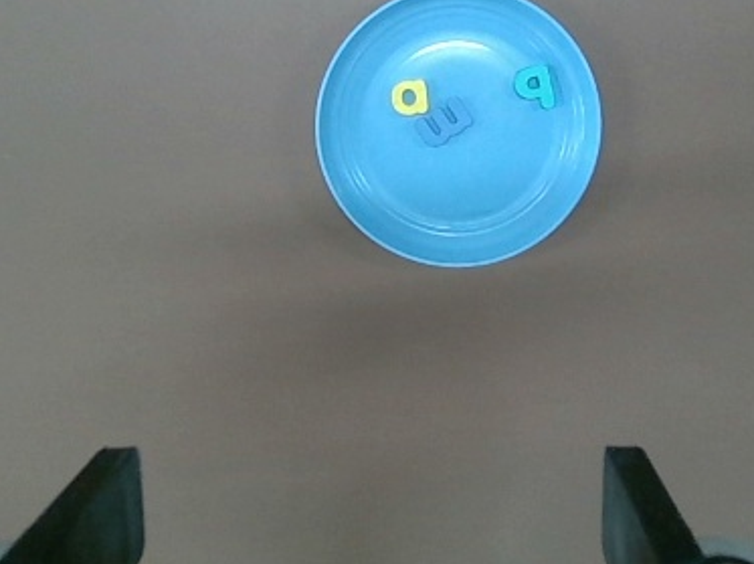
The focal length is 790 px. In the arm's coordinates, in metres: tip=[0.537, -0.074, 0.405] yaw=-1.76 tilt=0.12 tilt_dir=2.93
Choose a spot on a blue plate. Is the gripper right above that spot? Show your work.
Blue plate: pixel (461, 114)
Spot straight below the gripper: (411, 139)
Error right in the picture ≈ 0.036 m
Error up in the picture ≈ 0.017 m
Picture right, in the arm's axes = (cos(yaw), sin(yaw)) = (cos(-1.76), sin(-1.76)) = (-0.188, -0.982)
Picture up, in the arm's axes = (-sin(yaw), cos(yaw)) = (0.982, -0.188)
Move = error right × picture right + error up × picture up = 0.036 × (-0.188, -0.982) + 0.017 × (0.982, -0.188) = (0.010, -0.039) m
Goal = tip + move = (0.537, -0.074) + (0.010, -0.039) = (0.547, -0.113) m
Distance to move = √(0.010² + (-0.039)²) = 0.040 m
Lined up (within 0.02 m)? 0.040 ≥ 0.02, so no
